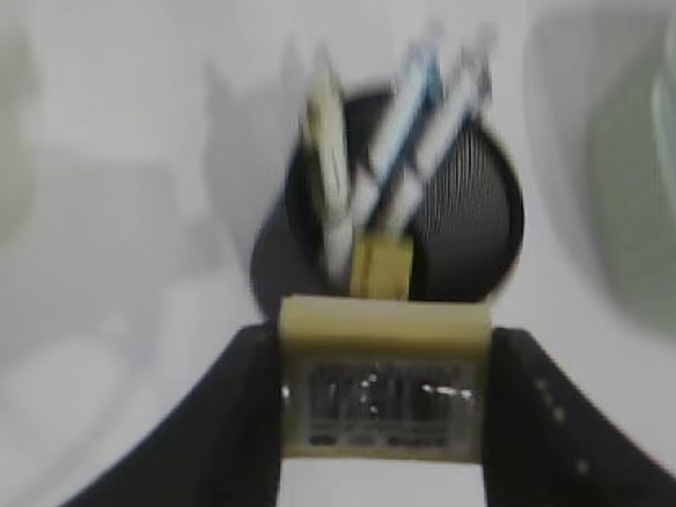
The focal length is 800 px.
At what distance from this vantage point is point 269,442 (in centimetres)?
10.7

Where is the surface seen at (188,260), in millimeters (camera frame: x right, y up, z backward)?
(-62, -2, -339)

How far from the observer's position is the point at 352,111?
267 millimetres

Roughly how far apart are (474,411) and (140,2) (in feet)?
0.982

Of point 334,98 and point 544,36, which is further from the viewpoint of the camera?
point 544,36

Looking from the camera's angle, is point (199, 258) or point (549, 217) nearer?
point (199, 258)

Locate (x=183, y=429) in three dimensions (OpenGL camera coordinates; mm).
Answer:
(-17, -19, -91)

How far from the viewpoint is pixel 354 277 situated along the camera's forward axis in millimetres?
257

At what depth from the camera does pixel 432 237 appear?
28.0cm

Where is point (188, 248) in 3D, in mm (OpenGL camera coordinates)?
(-63, 2, -340)

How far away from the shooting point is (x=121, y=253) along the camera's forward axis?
0.334m

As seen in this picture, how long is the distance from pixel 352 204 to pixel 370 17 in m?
0.160

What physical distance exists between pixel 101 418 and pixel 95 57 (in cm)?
15.2

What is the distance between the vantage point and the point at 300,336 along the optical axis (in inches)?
4.63

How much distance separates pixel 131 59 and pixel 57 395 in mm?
145

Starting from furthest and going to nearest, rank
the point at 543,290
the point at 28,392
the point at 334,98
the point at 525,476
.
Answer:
the point at 543,290
the point at 28,392
the point at 334,98
the point at 525,476

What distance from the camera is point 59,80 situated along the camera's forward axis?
13.55 inches

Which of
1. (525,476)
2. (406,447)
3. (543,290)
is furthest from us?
(543,290)

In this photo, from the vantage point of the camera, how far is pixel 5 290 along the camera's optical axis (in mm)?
321

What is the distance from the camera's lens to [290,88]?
1.202 feet

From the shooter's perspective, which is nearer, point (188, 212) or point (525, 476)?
point (525, 476)

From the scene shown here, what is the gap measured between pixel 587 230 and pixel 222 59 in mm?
191

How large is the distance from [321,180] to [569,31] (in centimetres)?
21.8
